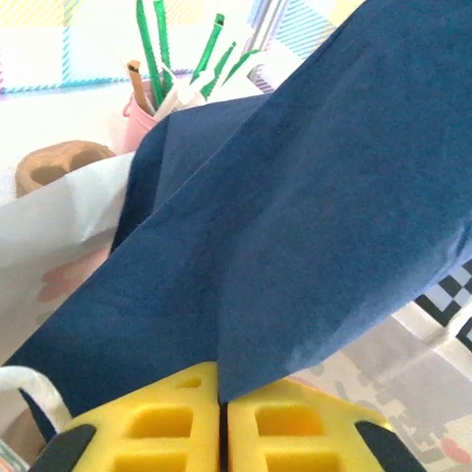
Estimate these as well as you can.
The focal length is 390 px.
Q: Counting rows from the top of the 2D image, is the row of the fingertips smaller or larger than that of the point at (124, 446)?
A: smaller
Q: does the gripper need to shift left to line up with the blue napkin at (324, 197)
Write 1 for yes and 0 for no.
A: 0
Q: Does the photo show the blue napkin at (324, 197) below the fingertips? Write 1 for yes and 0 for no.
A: 0
